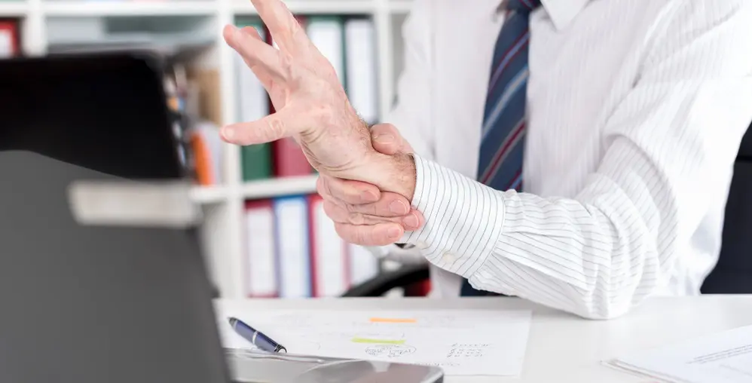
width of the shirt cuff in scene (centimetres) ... 10.4
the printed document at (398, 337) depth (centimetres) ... 108.8
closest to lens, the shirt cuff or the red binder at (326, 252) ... shirt cuff
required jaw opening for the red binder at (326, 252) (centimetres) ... 6.7
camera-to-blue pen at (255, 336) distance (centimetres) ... 108.8
